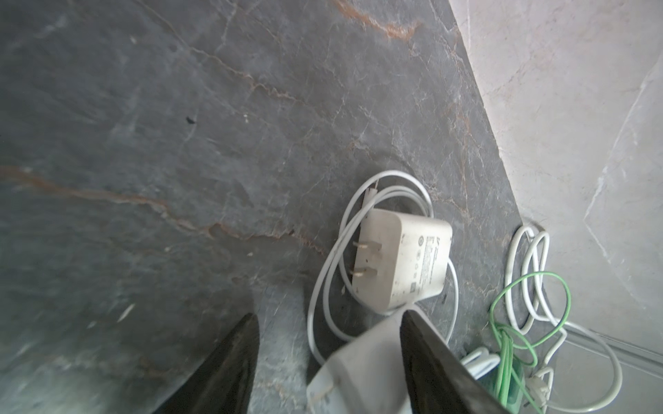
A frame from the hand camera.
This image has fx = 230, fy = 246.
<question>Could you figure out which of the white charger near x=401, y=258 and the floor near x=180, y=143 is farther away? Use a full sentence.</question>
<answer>Of the white charger near x=401, y=258 and the floor near x=180, y=143, the camera is farther from the white charger.</answer>
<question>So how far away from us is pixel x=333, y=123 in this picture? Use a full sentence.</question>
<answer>Relative to the camera, pixel x=333, y=123 sits at a depth of 4.8 inches.</answer>
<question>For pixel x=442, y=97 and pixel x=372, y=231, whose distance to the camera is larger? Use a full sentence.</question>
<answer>From the camera's viewpoint, the farther of pixel x=442, y=97 and pixel x=372, y=231 is pixel x=442, y=97.</answer>
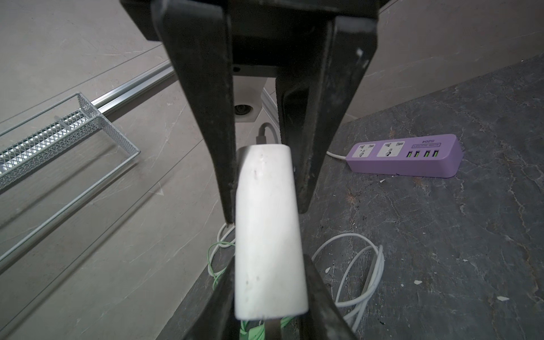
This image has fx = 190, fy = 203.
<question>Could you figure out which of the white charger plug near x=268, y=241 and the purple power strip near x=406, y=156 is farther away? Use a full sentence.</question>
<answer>Of the white charger plug near x=268, y=241 and the purple power strip near x=406, y=156, the camera is farther from the purple power strip.</answer>
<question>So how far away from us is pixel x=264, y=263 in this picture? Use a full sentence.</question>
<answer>Relative to the camera, pixel x=264, y=263 sits at a depth of 2.6 inches.</answer>
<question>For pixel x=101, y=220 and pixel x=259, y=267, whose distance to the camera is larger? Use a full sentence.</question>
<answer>From the camera's viewpoint, the farther of pixel x=101, y=220 and pixel x=259, y=267 is pixel x=101, y=220.</answer>
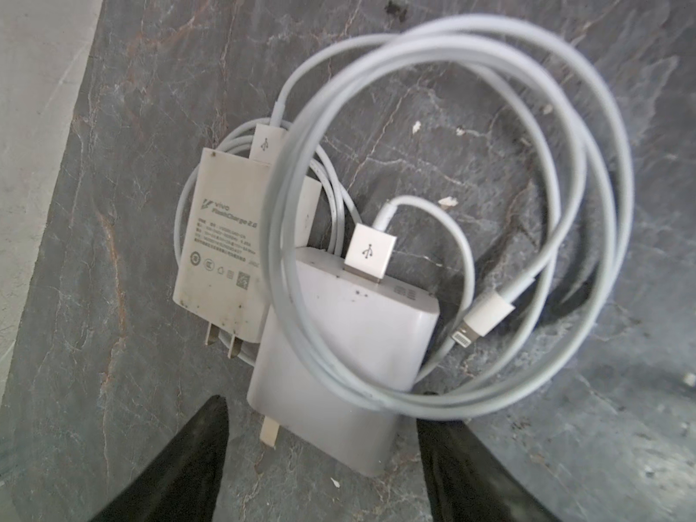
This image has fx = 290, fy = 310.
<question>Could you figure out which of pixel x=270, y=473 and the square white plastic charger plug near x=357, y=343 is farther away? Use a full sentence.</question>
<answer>Of pixel x=270, y=473 and the square white plastic charger plug near x=357, y=343, the camera is farther from pixel x=270, y=473.</answer>
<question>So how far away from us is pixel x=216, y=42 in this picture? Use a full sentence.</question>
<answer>Relative to the camera, pixel x=216, y=42 sits at a depth of 5.1 inches.</answer>
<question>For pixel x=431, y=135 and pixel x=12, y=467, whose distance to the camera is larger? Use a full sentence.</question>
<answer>From the camera's viewpoint, the farther of pixel x=431, y=135 and pixel x=12, y=467 is pixel x=12, y=467.</answer>
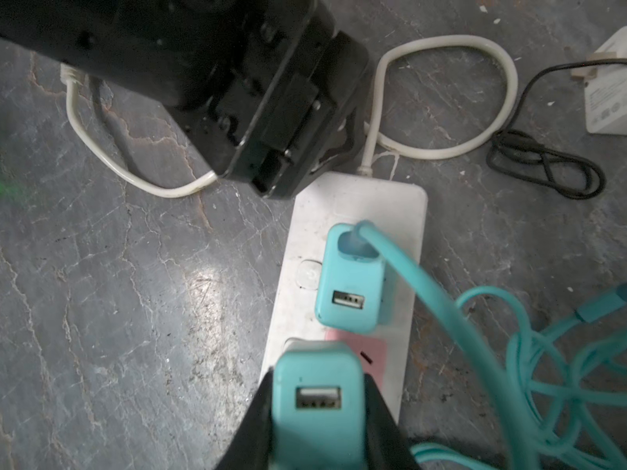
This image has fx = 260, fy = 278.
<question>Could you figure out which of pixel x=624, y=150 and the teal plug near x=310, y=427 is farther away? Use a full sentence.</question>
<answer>Of pixel x=624, y=150 and the teal plug near x=310, y=427, the camera is farther from pixel x=624, y=150.</answer>
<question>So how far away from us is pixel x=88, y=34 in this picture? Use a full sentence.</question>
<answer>Relative to the camera, pixel x=88, y=34 sits at a depth of 2.8 inches.</answer>
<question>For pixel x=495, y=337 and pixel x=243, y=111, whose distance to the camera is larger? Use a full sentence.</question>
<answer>From the camera's viewpoint, the farther of pixel x=495, y=337 and pixel x=243, y=111 is pixel x=495, y=337.</answer>
